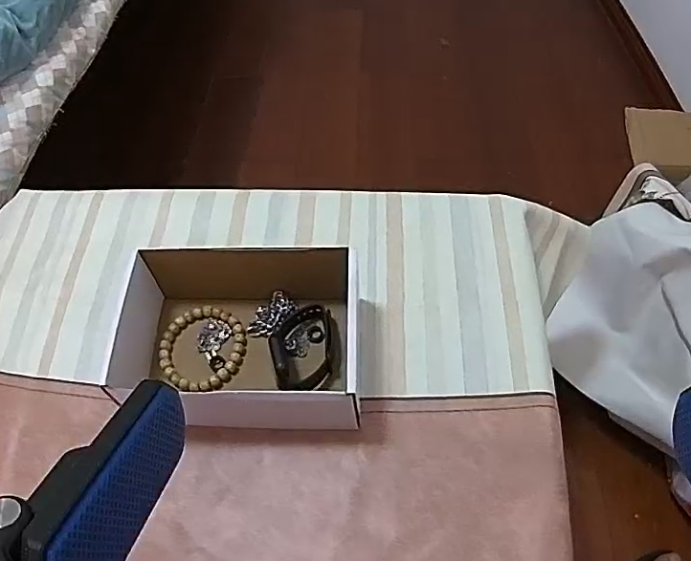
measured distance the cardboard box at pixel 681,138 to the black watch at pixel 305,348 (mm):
811
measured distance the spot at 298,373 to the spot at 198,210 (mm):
207
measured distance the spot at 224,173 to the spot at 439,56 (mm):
635
